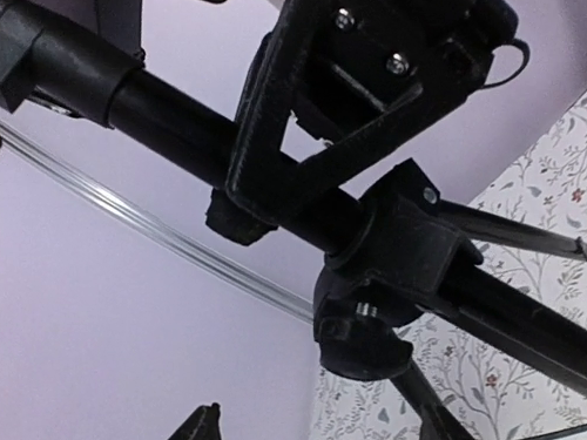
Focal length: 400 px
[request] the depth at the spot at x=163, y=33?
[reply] 553 millimetres.
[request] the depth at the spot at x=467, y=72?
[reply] 113 millimetres.
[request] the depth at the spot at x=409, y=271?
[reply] 92 millimetres.
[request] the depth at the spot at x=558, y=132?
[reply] 463 millimetres.
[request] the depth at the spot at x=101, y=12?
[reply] 155 millimetres.
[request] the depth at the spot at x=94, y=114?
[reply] 98 millimetres.
